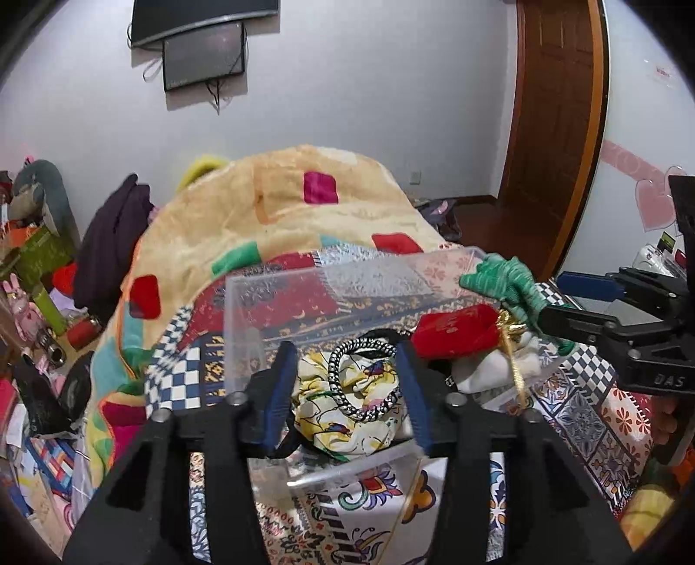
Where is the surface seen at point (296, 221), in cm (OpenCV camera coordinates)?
(-10.5, -12.0, 53.0)

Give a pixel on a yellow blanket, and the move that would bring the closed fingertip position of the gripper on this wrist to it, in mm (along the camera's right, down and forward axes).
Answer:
[282, 217], offset (-141, -173, 427)

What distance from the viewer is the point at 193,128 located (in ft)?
3.314

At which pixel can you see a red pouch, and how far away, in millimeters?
(456, 330), 168 millimeters

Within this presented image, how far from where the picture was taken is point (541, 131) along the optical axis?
4.389 ft

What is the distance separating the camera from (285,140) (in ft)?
4.105

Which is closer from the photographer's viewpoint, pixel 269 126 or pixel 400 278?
pixel 400 278

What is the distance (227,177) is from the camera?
564mm

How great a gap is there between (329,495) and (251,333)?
152mm

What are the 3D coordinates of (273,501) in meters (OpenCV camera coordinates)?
(-0.051, 0.152, 0.131)

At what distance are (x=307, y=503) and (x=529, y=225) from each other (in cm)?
225.8

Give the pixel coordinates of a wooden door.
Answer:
[555, 130]

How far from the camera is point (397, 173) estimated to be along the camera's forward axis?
1.636 metres

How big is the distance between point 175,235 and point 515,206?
2.277m

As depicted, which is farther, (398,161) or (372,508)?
(398,161)

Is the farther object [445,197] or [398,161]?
[445,197]

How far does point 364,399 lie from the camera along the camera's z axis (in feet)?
0.542

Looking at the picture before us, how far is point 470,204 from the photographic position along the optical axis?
2041mm

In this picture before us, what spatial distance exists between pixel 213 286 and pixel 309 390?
289 mm

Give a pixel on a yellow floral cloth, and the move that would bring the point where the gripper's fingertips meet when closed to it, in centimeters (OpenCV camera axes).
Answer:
[342, 417], offset (-0.3, 4.3, 0.8)

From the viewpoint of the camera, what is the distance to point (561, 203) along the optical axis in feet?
4.524

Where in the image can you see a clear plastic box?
(269, 321)
